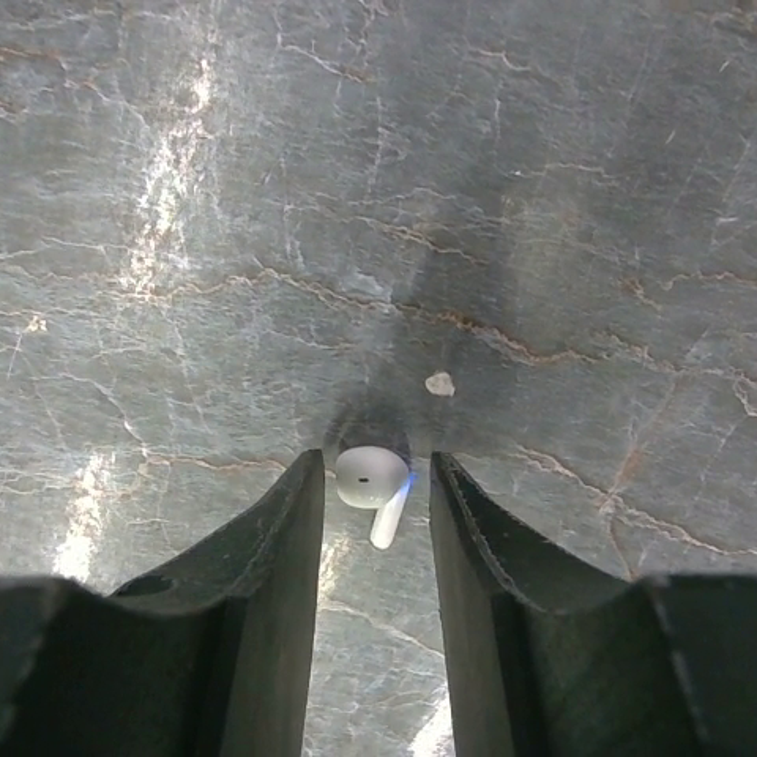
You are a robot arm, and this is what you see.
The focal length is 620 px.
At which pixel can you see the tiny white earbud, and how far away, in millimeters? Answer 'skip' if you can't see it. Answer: (369, 477), 148 mm
